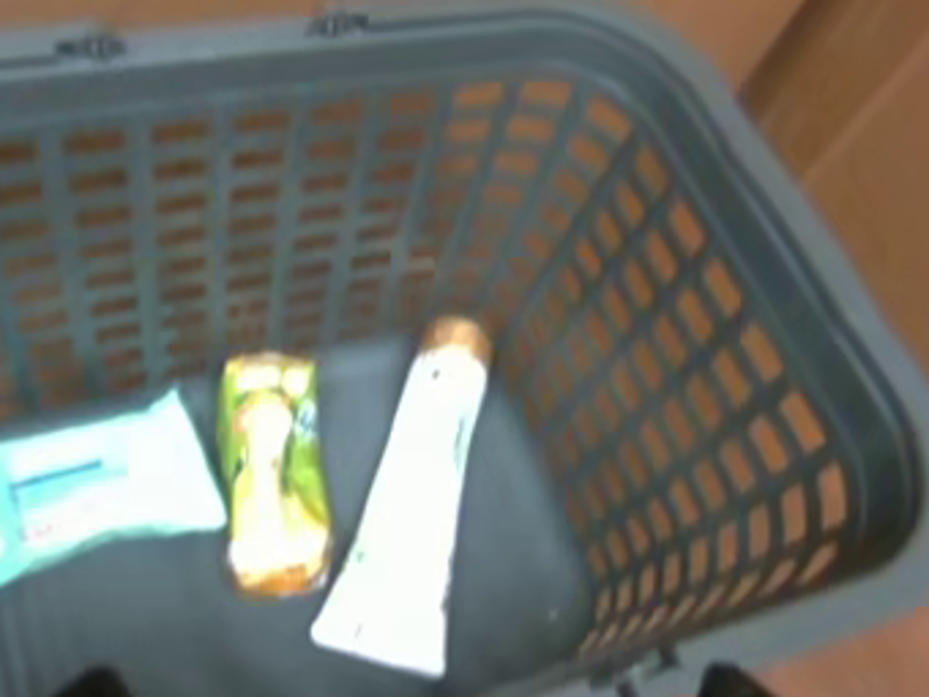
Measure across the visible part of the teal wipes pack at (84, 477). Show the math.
Physical size ≈ 6.7 cm
Edge pixels: (71, 428), (103, 543)
Size in pixels = √((103 - 71)² + (543 - 428)²) = 119 px
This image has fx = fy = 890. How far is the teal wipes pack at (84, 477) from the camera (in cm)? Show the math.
Depth = focal length · physical size / size in pixels = 890 · 6.7 / 119 = 50.1 cm
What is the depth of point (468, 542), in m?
0.546
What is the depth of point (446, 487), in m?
0.515
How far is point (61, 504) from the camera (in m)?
0.473
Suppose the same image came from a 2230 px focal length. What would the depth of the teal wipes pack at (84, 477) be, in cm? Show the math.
Depth = focal length · physical size / size in pixels = 2230 · 6.7 / 119 = 125.6 cm
